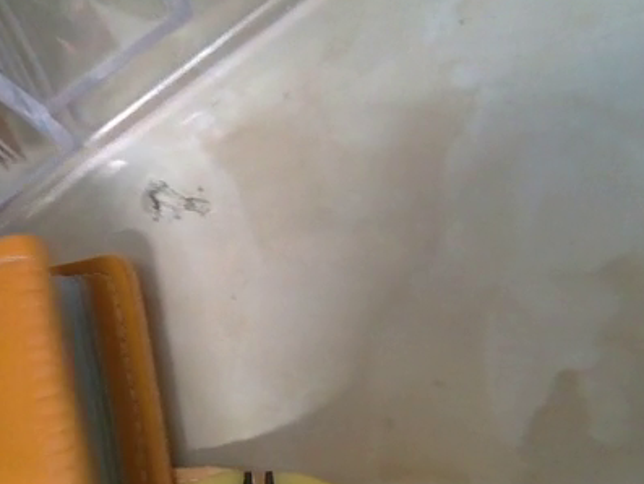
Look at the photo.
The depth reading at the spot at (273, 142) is 11.0 centimeters.
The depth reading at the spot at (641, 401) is 9.5 centimeters.
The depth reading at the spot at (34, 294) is 10.3 centimeters.
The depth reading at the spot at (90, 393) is 11.3 centimeters.
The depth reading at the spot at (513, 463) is 10.0 centimeters.
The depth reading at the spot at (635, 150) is 9.4 centimeters.
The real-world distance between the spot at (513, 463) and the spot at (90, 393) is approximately 7.3 centimeters.
